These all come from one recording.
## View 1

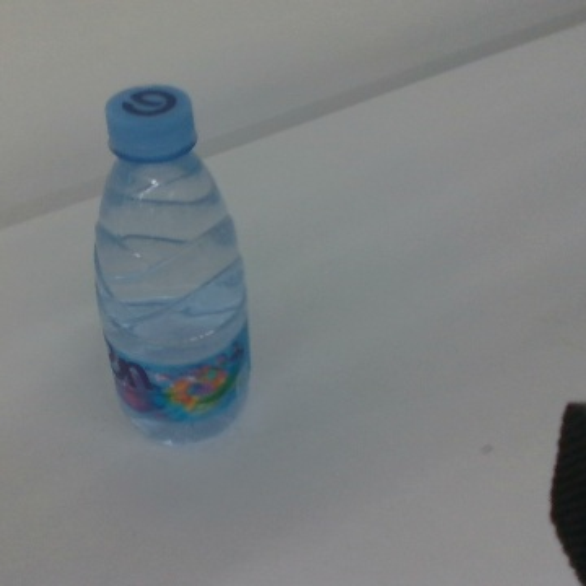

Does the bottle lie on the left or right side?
left
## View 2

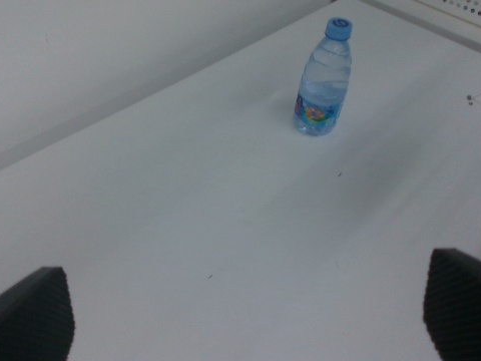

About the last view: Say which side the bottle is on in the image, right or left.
right
